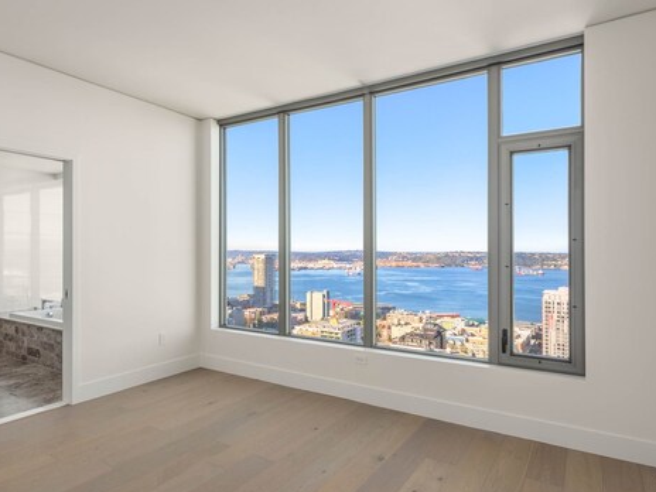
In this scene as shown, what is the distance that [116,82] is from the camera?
3.76m

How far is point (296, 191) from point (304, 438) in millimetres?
2383

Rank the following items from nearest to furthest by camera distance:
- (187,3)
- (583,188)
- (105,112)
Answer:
1. (187,3)
2. (583,188)
3. (105,112)

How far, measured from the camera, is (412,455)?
280 centimetres

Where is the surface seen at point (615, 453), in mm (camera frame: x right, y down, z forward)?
(1772, 1285, 2801)

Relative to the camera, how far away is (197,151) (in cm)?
487

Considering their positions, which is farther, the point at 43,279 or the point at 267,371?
the point at 43,279

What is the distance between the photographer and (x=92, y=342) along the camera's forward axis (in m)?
3.75

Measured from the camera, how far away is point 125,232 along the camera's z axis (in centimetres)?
408

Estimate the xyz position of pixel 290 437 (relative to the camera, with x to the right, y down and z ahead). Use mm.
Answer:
(-266, 1338, 3017)

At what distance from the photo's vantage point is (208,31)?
292cm

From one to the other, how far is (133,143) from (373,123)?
2.29m

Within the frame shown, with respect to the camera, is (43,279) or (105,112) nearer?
(105,112)

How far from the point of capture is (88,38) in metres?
2.97

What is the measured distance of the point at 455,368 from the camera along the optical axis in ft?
11.1

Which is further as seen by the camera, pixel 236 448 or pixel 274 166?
pixel 274 166

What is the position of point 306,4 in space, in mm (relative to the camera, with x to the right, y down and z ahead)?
(-136, -1430, 2641)

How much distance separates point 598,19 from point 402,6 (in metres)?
1.26

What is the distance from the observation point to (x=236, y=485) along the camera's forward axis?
2.38m

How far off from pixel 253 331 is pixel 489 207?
2.62 metres

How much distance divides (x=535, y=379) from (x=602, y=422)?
43 centimetres

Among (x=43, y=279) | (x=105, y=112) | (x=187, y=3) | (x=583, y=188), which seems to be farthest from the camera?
(x=43, y=279)

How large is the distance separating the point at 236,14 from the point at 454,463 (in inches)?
121
